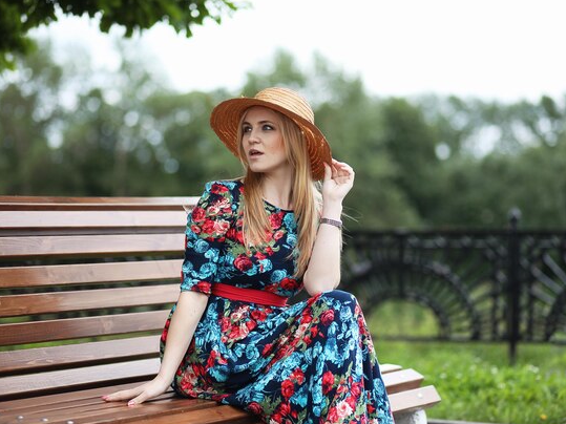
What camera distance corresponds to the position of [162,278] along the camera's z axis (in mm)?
3861

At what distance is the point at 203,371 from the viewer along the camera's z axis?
10.2 feet

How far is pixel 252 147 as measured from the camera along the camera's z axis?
3.32 m

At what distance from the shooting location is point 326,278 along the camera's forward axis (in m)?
3.28

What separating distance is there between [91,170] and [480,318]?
29.4 meters

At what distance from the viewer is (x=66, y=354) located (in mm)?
3410

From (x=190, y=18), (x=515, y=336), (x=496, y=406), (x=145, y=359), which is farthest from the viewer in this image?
(x=515, y=336)

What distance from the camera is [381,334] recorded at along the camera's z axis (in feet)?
33.9

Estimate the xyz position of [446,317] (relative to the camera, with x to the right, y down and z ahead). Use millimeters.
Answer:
(1689, 1088, 9209)

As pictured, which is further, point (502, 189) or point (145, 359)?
point (502, 189)

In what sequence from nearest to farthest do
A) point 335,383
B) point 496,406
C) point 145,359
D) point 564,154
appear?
point 335,383 → point 145,359 → point 496,406 → point 564,154

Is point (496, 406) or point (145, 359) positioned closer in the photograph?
point (145, 359)

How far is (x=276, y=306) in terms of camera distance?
3242 millimetres

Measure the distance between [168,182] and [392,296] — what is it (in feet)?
93.0

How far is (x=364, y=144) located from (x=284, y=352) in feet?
114

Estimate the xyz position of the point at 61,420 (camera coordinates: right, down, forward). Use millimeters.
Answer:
(-630, 593, 2549)

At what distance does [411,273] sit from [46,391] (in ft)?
21.7

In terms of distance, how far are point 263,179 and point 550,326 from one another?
5878 millimetres

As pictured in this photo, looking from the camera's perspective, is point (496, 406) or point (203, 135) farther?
point (203, 135)

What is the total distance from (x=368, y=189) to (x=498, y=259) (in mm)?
26973

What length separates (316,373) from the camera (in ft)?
9.42

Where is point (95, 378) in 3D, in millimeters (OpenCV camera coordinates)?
(-716, 634, 3413)

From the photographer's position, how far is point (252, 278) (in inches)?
126
